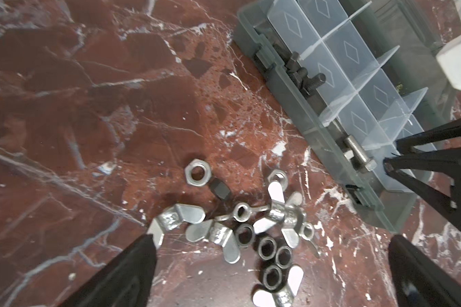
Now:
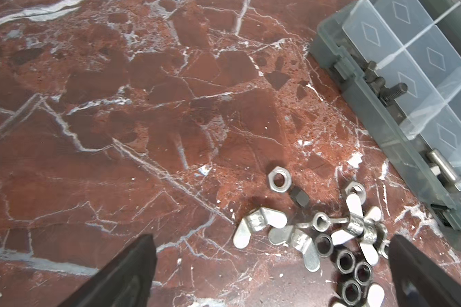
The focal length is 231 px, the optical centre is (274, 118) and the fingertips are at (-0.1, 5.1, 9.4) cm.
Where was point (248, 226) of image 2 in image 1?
[160, 226]
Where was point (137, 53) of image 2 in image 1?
[9, 28]
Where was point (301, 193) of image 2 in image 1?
[220, 185]
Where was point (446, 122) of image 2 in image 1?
[358, 110]
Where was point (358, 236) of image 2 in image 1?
[280, 222]
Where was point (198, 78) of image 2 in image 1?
[97, 62]
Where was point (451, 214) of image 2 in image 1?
[360, 192]
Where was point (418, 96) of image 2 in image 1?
[334, 86]
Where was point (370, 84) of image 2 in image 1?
[291, 74]
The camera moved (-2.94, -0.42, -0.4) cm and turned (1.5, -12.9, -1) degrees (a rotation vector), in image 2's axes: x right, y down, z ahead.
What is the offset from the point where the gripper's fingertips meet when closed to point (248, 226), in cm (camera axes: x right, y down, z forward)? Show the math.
Match in image 1: (160, 226)
Lens distortion: small
Corrected for the turn = (160, 226) rotated by (-1.5, 12.9, 1) degrees = (216, 223)
Disparity in x = 216 - 248 = -32 px
Pixels from centre = 216 - 274 = -58 px
Depth = (focal length * move right - pixels from centre * move ahead) / disparity = (231 * (-2.94) - (-58) * (-0.4)) / (-32) = (-679.14 - 23.2) / (-32) = -702.34 / (-32) = 21.9 cm
Right of the camera: about -2.5 cm
Down from the camera: about 9.6 cm
Offset = (right, down, depth) - fingertips = (-2.5, 9.6, 21.9) - (-0.1, 5.1, 9.4) = (-2.4, 4.5, 12.5) cm
If I closed now, would that point be between the fingertips? no
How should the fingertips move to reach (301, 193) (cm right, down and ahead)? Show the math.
Match in image 1: (220, 185)
Lens distortion: small
Corrected for the turn = (220, 185) rotated by (-1.5, 12.9, 1) degrees = (272, 189)
Disparity in x = 272 - 301 = -29 px
Pixels from centre = 272 - 274 = -2 px
Depth = (focal length * move right - pixels from centre * move ahead) / disparity = (231 * (-2.94) - (-2) * (-0.4)) / (-29) = (-679.14 - 0.8) / (-29) = -679.94 / (-29) = 23.4 cm
Right of the camera: about 2.7 cm
Down from the camera: about 7.1 cm
Offset = (right, down, depth) - fingertips = (2.7, 7.1, 23.4) - (-0.1, 5.1, 9.4) = (2.8, 2.0, 14.0) cm
If I closed now, would that point be between the fingertips? no
